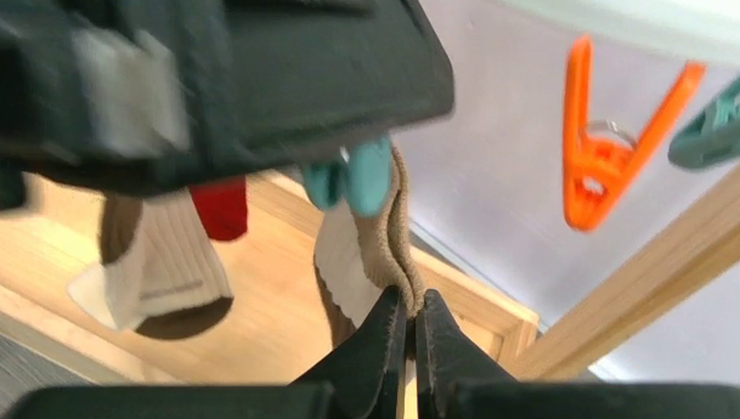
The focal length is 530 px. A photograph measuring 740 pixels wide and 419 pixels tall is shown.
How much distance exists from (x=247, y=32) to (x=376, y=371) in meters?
0.06

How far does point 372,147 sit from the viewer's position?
4.36 inches

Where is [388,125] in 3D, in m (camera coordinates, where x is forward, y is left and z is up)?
(0.102, -0.004, 0.016)

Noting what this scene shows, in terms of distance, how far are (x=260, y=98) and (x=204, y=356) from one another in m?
0.42

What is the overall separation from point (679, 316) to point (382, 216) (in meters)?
0.49

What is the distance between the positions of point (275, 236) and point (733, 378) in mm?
490

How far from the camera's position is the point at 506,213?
1.835 feet

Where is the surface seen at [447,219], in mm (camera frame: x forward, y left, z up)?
(613, -93, -12)

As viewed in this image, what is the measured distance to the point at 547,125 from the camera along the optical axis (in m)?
0.48

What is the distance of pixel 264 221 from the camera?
0.56m

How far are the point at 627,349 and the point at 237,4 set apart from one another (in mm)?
601

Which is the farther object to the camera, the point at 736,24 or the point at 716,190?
the point at 716,190

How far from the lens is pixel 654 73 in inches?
15.98

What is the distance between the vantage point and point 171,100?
54 mm

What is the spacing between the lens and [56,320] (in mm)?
394

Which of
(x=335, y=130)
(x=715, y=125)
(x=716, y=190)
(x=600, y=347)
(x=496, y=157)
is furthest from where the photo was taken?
(x=496, y=157)

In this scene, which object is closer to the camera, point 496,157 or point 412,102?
point 412,102

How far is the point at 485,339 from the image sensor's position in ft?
1.78

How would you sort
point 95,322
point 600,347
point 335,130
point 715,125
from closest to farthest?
point 335,130 → point 715,125 → point 600,347 → point 95,322

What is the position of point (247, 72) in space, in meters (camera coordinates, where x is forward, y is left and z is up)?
(0.075, 0.017, 0.019)

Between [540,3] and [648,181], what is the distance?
408 millimetres

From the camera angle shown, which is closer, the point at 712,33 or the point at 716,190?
the point at 712,33

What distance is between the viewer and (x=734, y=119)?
149 millimetres
